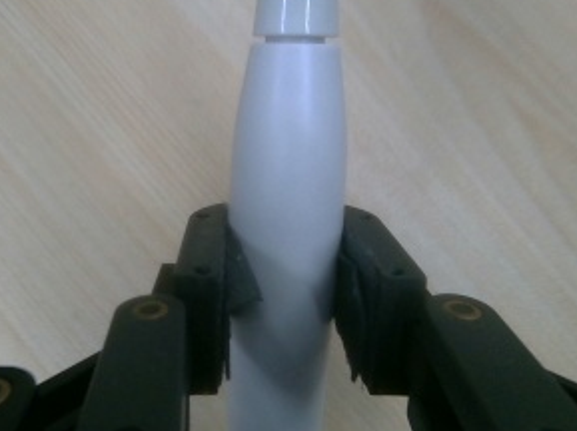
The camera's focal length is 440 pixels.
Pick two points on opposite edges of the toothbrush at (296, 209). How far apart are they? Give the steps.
Physical size ≈ 2.3 cm
Edge pixels: (230, 208), (342, 210)
Size in the image = √((342 − 230)² + (210 − 208)²) = 112 px
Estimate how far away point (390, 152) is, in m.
0.148
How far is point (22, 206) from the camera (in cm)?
15.1
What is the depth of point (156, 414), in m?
0.050
